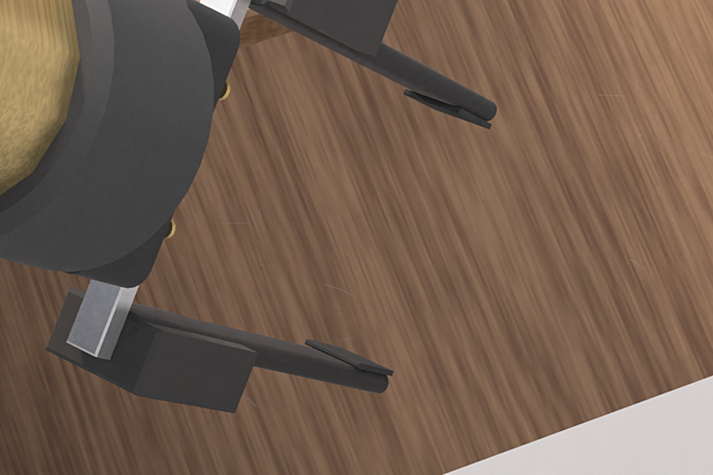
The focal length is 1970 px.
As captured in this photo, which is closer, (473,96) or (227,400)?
(227,400)

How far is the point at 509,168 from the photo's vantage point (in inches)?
57.47

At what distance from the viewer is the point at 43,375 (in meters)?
1.39

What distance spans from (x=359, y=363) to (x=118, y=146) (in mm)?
168

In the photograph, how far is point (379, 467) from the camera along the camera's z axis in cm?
138.8

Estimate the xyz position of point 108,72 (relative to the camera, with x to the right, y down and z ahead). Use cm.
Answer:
(-4.8, -3.2, 38.2)

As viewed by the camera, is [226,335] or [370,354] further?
[370,354]

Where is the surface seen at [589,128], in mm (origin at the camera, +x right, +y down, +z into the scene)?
(174, -82, 1474)

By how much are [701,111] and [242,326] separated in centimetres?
38.2

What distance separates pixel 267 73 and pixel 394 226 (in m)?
0.15

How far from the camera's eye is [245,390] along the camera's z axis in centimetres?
139.8

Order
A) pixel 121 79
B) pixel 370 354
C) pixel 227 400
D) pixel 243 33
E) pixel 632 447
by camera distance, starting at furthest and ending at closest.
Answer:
1. pixel 370 354
2. pixel 243 33
3. pixel 227 400
4. pixel 121 79
5. pixel 632 447

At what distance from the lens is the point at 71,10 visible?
386 millimetres

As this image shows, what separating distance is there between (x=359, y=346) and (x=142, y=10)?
40.30 inches

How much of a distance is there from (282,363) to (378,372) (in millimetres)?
49

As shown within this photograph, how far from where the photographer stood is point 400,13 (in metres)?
1.49

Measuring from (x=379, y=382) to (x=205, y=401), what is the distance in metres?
0.09

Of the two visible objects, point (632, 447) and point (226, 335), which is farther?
point (226, 335)

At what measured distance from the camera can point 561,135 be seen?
1.47 meters

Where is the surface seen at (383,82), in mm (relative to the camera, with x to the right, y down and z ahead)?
(20, -116, 1473)

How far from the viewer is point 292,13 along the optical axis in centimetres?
45.3

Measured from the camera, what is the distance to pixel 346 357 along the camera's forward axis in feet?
1.78

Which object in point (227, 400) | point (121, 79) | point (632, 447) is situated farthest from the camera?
point (227, 400)
